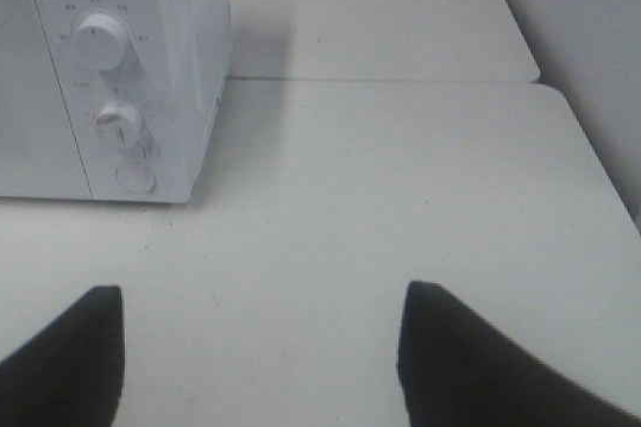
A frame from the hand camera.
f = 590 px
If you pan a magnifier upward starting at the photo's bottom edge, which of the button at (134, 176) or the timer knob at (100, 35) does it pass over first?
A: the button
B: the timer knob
A
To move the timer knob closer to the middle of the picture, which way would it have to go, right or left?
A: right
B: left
A
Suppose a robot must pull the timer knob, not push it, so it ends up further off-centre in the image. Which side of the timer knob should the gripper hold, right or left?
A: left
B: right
A
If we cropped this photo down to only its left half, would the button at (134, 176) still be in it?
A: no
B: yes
B
